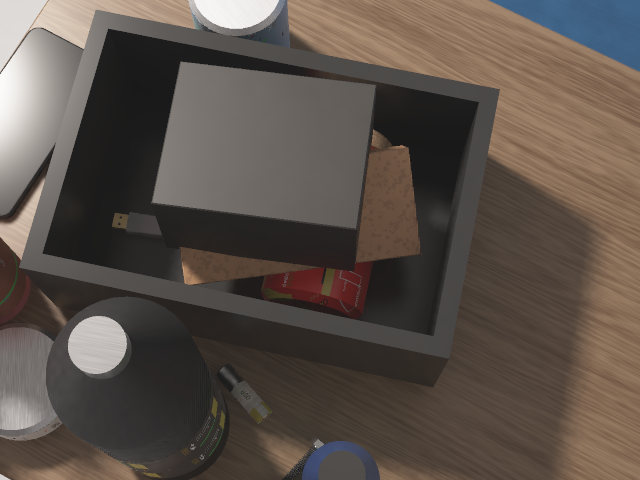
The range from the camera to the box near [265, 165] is 78 cm.
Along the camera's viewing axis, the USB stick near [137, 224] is 93 cm out.
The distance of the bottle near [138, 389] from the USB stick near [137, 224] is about 31 cm.
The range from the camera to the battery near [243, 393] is 89 cm.
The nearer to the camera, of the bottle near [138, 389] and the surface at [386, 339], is the bottle near [138, 389].
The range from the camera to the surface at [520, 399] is 91 cm.
